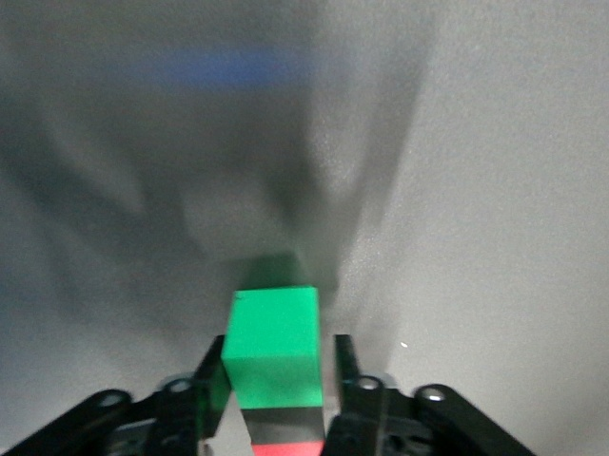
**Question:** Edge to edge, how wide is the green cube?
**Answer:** approximately 3.4 cm

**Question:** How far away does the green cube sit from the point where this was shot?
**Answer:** approximately 13.2 cm

